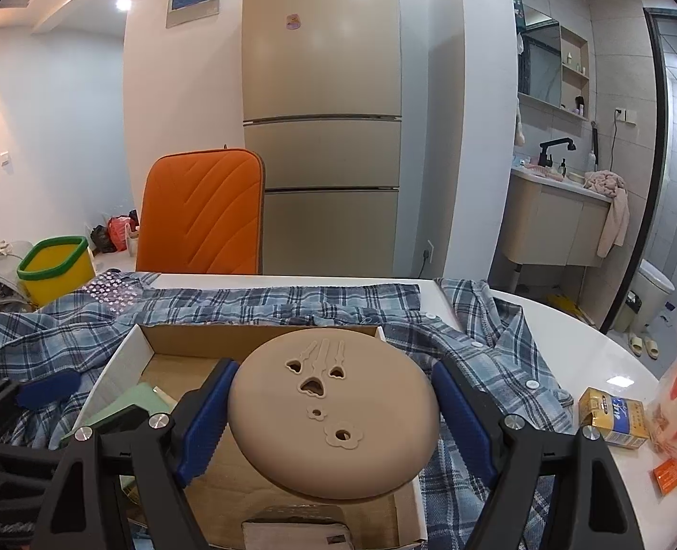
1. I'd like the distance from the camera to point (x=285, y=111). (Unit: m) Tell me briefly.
0.825 meters or so.
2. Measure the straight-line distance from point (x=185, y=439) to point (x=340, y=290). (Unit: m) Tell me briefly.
Somewhere around 0.320 meters.
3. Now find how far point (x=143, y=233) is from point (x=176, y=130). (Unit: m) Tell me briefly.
Best guess: 1.091 meters.
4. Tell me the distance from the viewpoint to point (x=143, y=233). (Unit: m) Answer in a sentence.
I'd say 0.532 meters.
